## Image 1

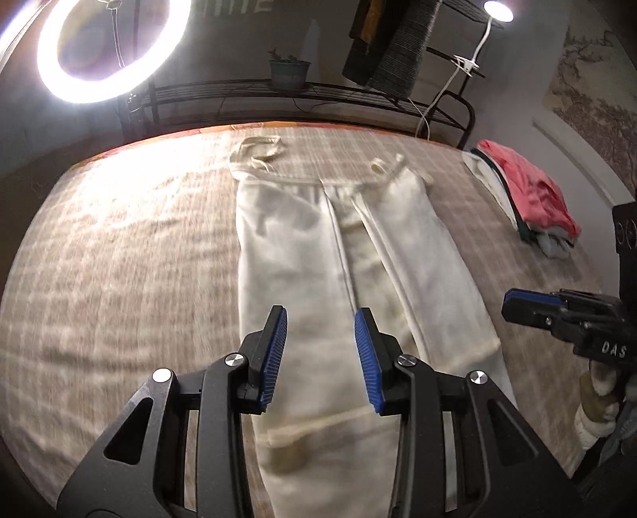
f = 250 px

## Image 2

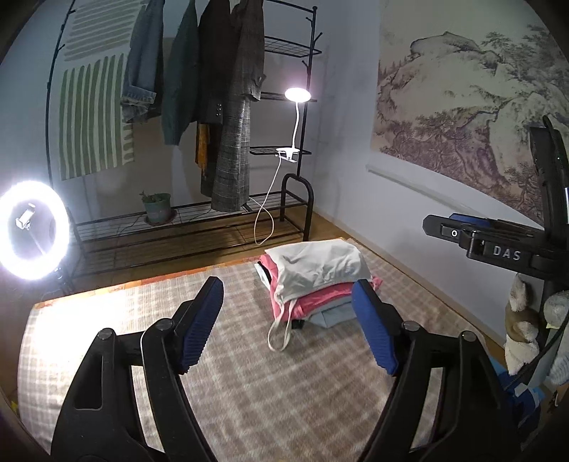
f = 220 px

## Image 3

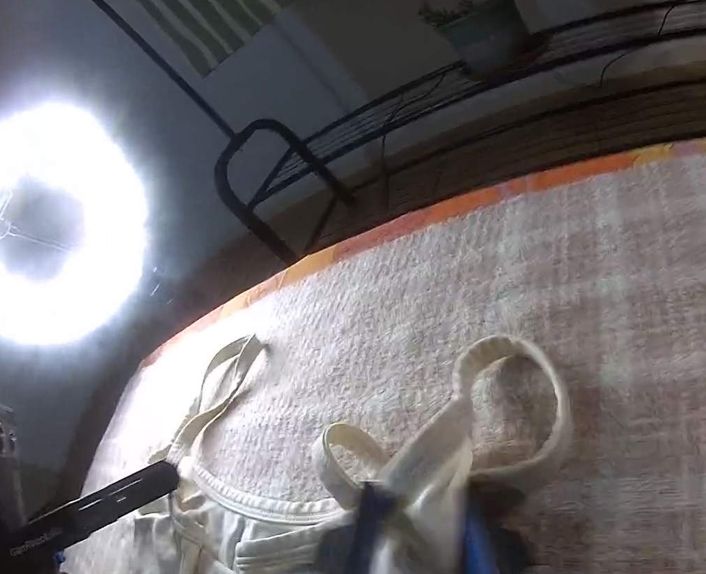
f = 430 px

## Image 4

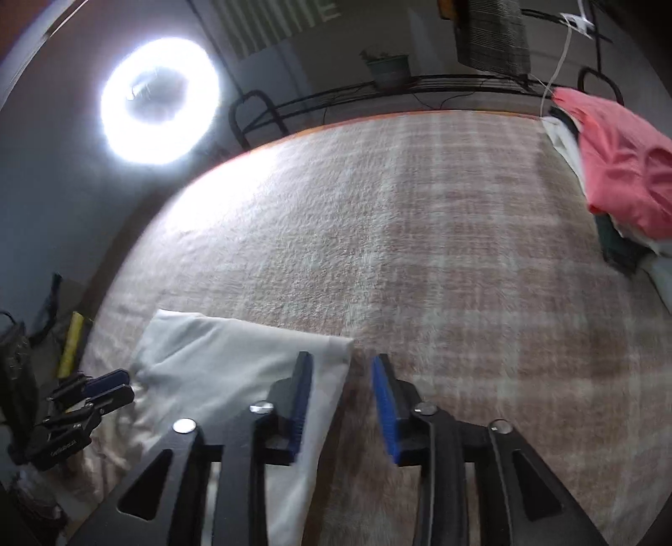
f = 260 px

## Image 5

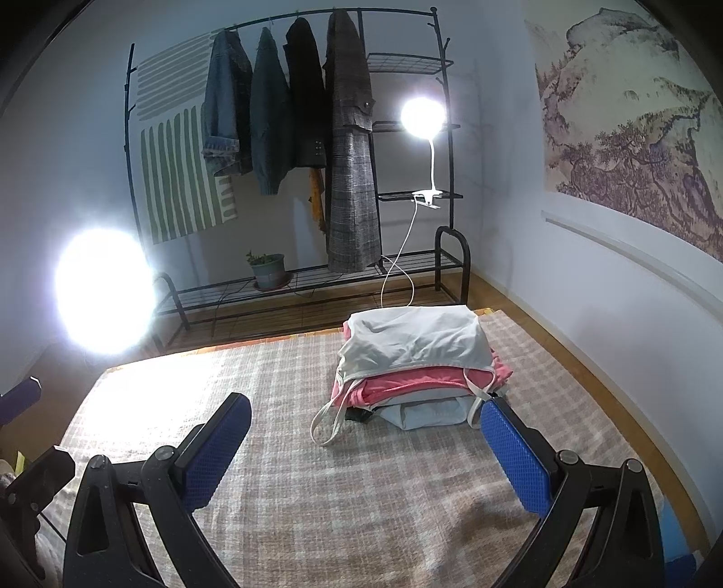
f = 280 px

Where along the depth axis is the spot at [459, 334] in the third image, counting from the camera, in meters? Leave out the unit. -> 0.171
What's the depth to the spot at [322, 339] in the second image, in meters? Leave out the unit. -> 0.402
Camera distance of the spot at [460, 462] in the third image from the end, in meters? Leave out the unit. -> 0.112
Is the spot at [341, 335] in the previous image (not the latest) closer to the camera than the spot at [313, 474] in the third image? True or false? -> true
